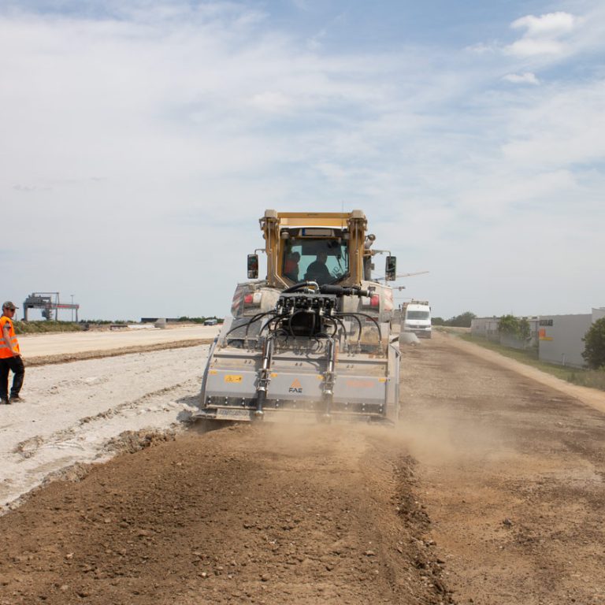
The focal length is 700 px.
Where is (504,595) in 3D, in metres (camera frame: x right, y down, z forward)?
(1.29, 1.87, 4.46)

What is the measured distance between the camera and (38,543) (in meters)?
4.96

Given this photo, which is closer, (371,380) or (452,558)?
(452,558)

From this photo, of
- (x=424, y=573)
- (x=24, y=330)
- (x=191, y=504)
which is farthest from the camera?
(x=24, y=330)

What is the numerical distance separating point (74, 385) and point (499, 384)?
10.7m

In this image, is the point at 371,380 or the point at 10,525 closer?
the point at 10,525

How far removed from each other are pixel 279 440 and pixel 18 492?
9.63 feet

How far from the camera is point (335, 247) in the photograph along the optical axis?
471 inches

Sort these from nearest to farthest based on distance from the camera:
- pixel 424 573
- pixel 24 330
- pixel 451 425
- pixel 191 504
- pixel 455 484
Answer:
pixel 424 573
pixel 191 504
pixel 455 484
pixel 451 425
pixel 24 330

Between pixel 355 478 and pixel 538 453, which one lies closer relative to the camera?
pixel 355 478

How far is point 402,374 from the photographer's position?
19.6m

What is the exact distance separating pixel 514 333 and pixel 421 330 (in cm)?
716

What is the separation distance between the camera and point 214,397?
366 inches

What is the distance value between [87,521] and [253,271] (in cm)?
730

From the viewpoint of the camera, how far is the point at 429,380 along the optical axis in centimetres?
1864

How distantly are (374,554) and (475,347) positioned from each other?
38090mm

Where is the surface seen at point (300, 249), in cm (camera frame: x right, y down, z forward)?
(-3, -92, 1209)

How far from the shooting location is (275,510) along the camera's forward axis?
5617 mm

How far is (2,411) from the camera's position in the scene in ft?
35.5

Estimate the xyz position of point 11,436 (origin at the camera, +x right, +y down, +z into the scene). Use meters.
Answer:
(-3.73, 1.72, 8.94)

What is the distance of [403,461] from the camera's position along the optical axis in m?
8.09

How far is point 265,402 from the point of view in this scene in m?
9.07

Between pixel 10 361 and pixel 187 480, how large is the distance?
6.33 metres
